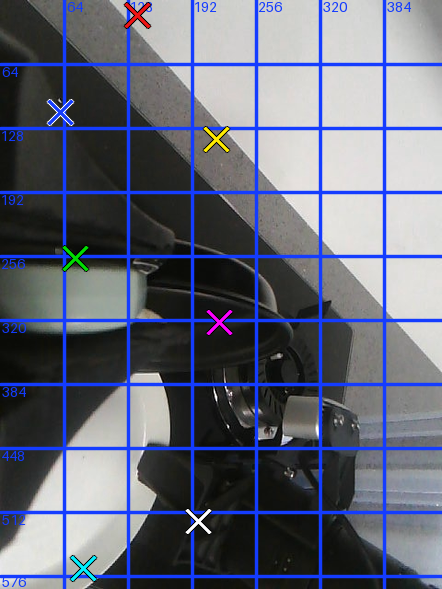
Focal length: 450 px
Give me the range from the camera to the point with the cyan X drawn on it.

Close to 29.3 centimeters.

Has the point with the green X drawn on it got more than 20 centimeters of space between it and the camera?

No.

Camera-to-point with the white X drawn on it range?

About 23.3 centimeters from the camera.

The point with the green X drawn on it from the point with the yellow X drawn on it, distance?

~55.3 centimeters

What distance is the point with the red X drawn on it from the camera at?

That's 51.3 centimeters.

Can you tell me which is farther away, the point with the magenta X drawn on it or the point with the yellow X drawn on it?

The point with the yellow X drawn on it is further.

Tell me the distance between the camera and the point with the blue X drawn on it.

Depth: 6.6 centimeters.

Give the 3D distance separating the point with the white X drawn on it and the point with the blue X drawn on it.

It comes to 21.9 centimeters.

